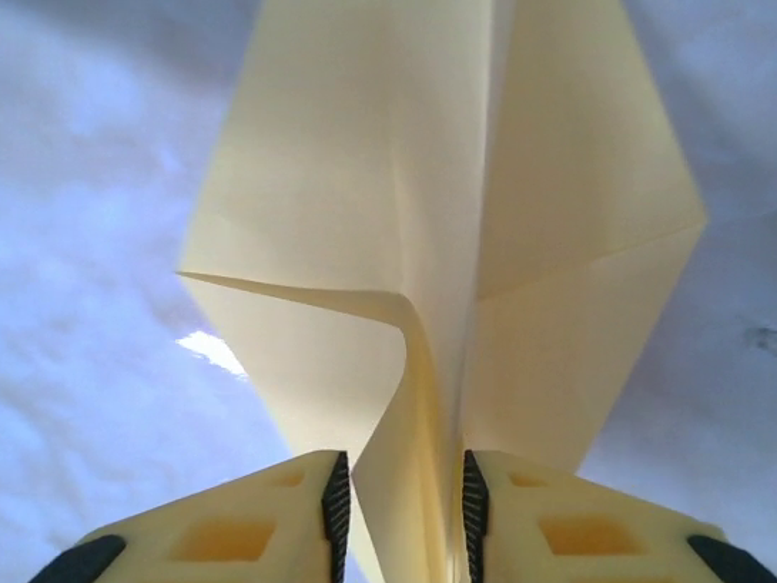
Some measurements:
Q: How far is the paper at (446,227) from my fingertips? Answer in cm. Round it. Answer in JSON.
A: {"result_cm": 6}
